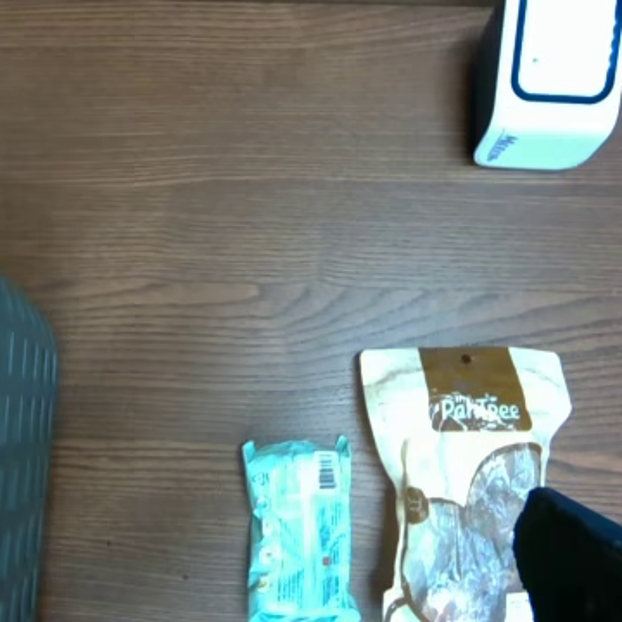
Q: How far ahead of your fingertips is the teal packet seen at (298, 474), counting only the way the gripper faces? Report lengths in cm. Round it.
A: 23 cm
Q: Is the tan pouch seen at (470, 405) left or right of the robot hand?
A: Right
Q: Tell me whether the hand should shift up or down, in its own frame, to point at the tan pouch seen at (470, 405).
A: Down
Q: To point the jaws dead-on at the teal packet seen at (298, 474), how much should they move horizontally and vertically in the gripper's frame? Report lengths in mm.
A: 35 mm right, then 203 mm down
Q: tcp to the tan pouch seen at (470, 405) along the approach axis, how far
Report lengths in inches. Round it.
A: 10 in
